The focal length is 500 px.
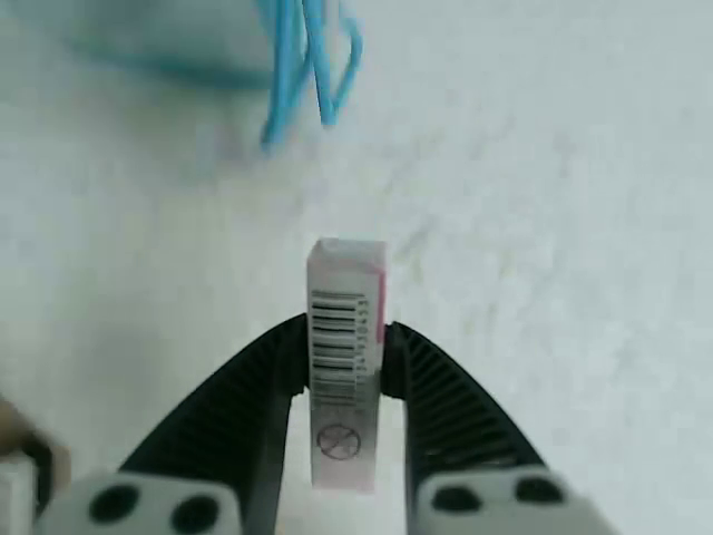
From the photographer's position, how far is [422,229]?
0.257 m

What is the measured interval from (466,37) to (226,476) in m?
0.236

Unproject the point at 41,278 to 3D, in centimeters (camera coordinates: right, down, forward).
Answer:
(-16.1, 0.5, 24.9)

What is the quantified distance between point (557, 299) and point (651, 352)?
5.5cm

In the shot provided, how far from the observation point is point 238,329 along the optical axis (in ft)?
0.831

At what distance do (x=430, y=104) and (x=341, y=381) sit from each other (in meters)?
0.174

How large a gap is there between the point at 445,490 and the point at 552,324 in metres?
0.198

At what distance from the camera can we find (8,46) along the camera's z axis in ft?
0.801

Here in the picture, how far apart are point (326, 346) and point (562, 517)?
64 mm

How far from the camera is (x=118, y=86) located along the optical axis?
9.77 inches

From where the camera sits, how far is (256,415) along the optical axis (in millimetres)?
98

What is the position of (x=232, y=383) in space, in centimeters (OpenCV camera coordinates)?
(-2.9, 2.5, 10.8)

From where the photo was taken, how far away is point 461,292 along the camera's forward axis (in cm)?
25.9

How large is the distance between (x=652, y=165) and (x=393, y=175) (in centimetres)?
13.2

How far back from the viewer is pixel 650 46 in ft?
0.835

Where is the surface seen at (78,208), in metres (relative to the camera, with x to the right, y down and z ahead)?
(-0.143, -0.029, 0.250)

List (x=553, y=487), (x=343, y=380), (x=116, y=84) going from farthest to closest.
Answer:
(x=116, y=84), (x=343, y=380), (x=553, y=487)

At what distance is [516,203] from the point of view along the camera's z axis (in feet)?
0.843

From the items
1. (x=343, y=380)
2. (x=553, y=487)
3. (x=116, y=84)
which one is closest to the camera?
(x=553, y=487)

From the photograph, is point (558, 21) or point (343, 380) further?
point (558, 21)

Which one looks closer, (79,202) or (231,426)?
(231,426)

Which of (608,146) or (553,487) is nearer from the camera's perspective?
(553,487)

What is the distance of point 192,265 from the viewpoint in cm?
25.2
